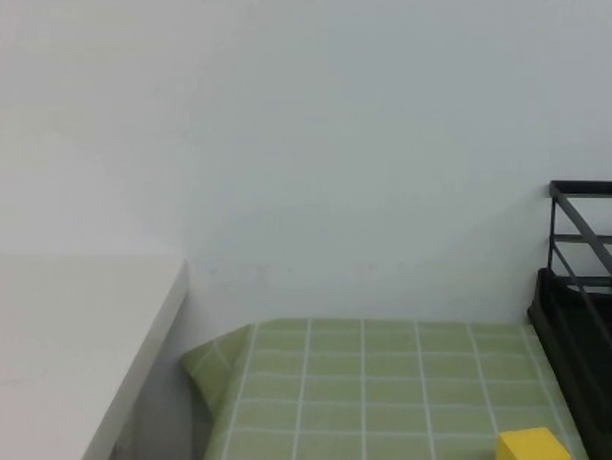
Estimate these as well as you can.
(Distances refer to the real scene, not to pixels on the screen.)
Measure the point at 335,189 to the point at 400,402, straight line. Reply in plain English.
The straight-line distance between the point at 335,189 and the point at 400,402 is 21 centimetres.
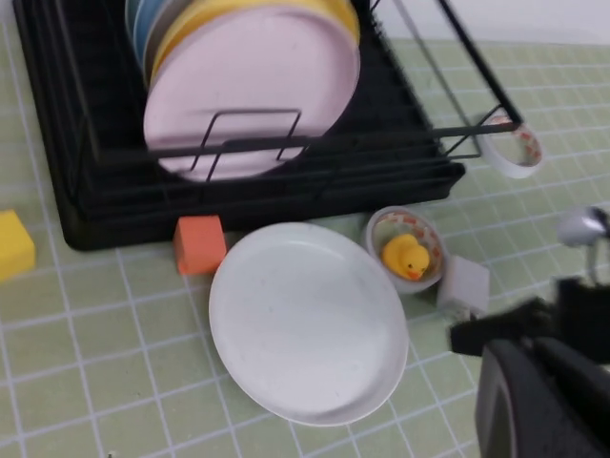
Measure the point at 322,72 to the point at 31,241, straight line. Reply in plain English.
The straight-line distance between the point at 322,72 and the point at 31,241 is 27 centimetres.
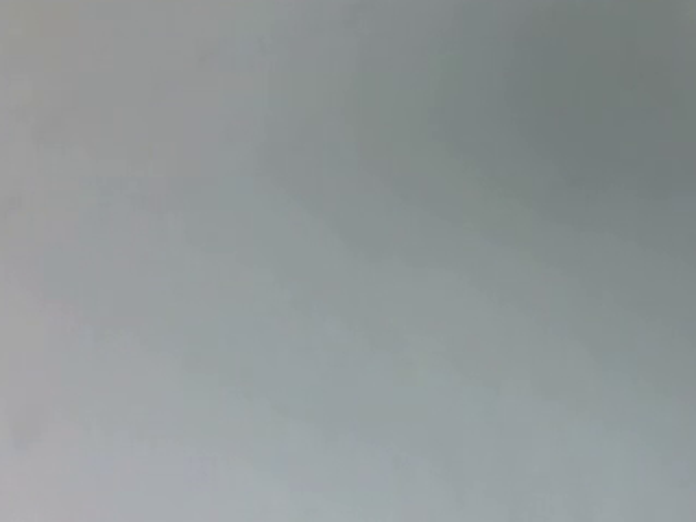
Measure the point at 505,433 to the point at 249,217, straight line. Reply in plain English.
The straight-line distance between the point at 505,433 and the point at 249,217 is 4 centimetres.
